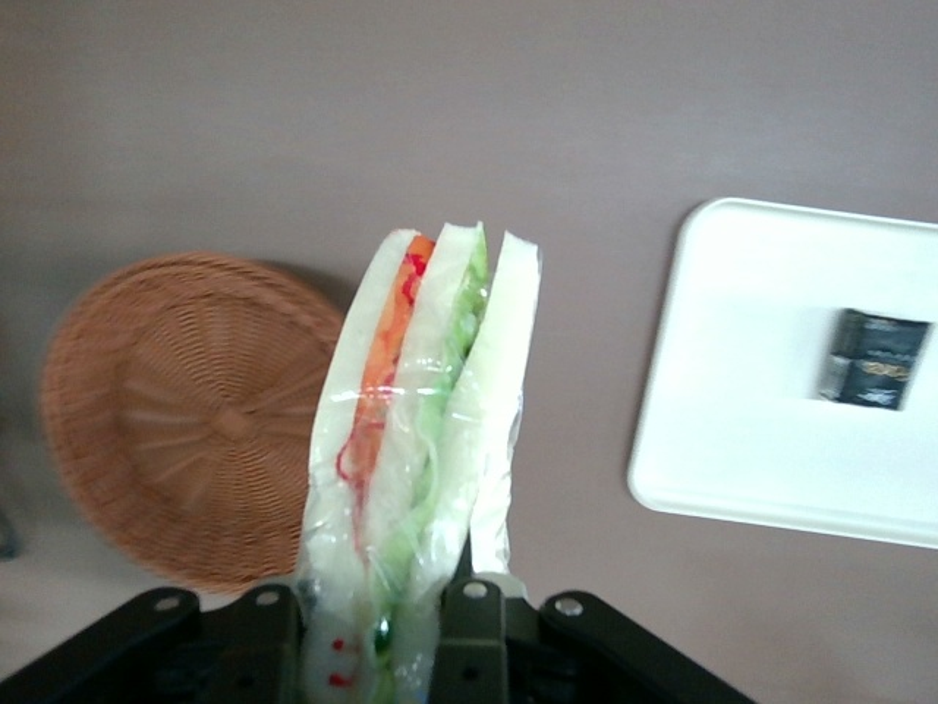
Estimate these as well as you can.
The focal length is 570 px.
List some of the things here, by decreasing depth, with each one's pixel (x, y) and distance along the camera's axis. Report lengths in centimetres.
brown wicker basket: [179, 396]; 49.2 cm
white tray: [733, 426]; 48.2 cm
small black packet: [871, 361]; 43.4 cm

